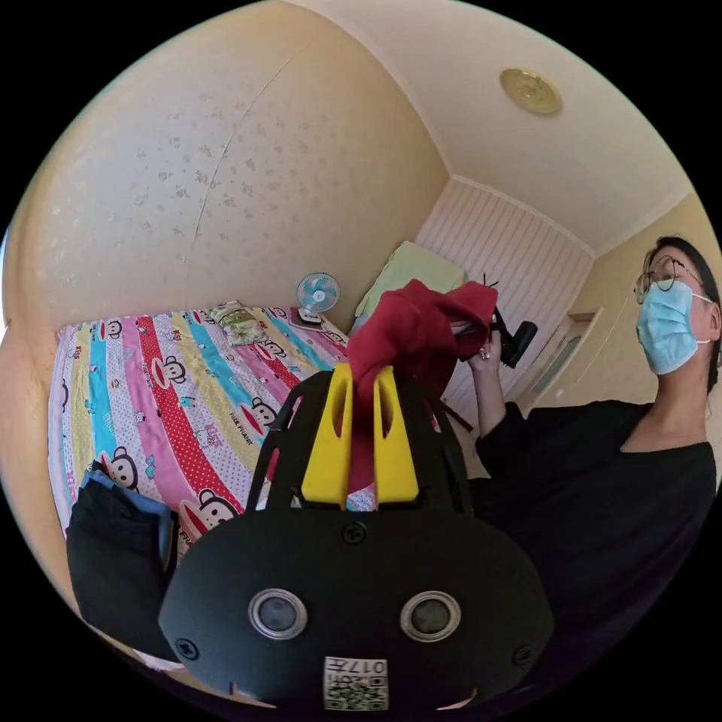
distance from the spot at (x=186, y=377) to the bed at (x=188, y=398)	0.14m
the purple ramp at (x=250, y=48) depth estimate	no purple ramp in this image
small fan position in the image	(x=317, y=295)
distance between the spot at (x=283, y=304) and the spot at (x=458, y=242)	2.40m
